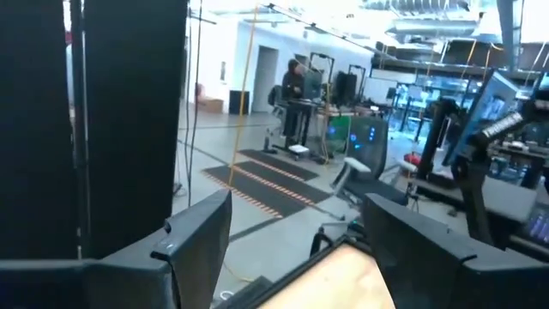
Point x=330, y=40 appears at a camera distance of 17.0 feet.
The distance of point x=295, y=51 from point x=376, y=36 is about 4.9 feet.
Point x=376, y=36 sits 16.0 feet from the camera.
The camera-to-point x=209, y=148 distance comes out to 14.3 feet.
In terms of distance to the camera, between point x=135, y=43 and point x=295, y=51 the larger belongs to point x=295, y=51.
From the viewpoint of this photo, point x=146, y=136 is 4.4 feet away.
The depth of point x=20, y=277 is 0.1 feet.
